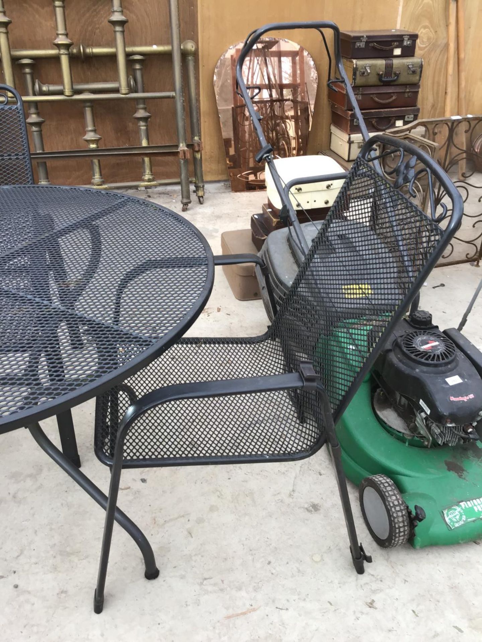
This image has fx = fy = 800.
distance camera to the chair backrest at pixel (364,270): 5.0 ft
